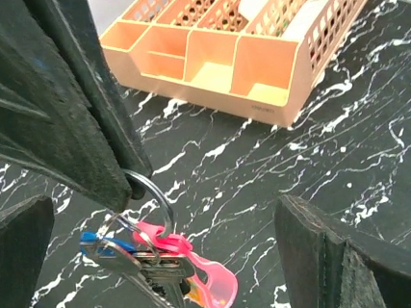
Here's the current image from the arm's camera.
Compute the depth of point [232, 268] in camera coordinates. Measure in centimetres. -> I'd estimate 40.1 cm.
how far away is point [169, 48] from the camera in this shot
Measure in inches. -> 22.9 in from the camera.
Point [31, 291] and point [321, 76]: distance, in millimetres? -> Close to 481 mm.
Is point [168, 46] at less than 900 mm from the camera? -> yep
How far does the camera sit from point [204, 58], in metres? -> Somewhere near 0.562 m.
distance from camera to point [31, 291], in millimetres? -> 122 mm or so.
